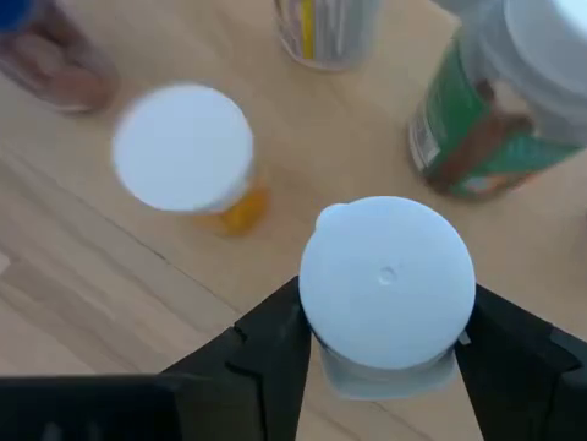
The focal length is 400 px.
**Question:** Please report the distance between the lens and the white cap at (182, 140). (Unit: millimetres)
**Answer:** approximately 133 millimetres

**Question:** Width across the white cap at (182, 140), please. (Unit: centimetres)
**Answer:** approximately 4.5 centimetres

